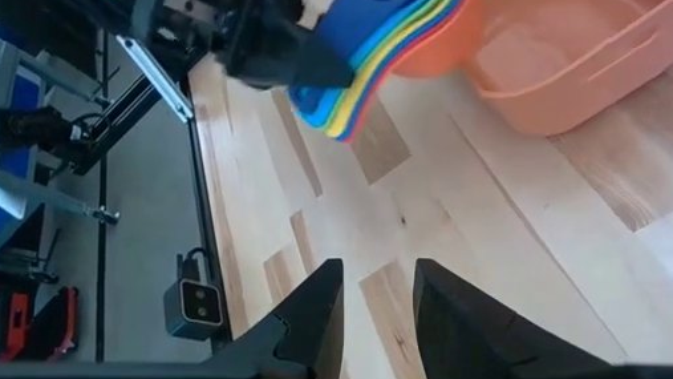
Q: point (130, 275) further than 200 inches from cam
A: No
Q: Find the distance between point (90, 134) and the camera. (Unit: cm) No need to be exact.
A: 76
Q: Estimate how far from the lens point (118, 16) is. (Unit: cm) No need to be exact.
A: 61
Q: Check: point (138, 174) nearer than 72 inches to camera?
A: No
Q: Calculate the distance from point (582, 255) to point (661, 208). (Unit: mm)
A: 51
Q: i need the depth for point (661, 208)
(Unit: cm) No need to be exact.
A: 25
